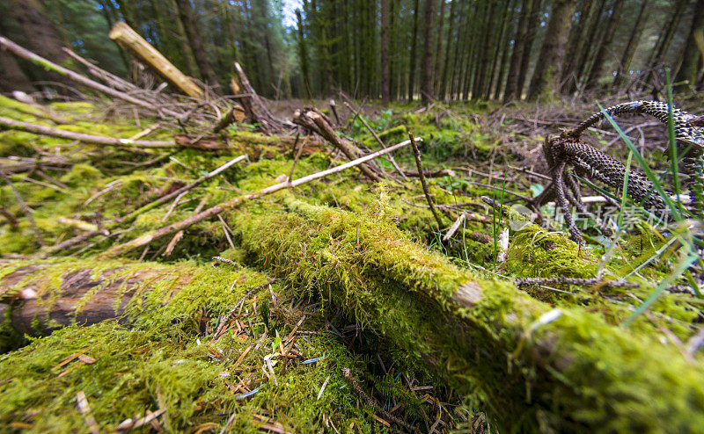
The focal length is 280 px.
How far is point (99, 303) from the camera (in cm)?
83.6
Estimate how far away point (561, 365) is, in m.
0.525
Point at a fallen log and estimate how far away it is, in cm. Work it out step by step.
Pixel: (153, 58)
Edge pixels: (113, 26), (201, 97)
Size in the image = sqrt((201 - 113)^2 + (97 - 26)^2) = 113 px
Real size ≈ 80.0 cm
Distance from the camera = focal length * real size / size in the image = 280 * 80.0 / 113 = 198.2 cm
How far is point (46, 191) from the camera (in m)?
1.399
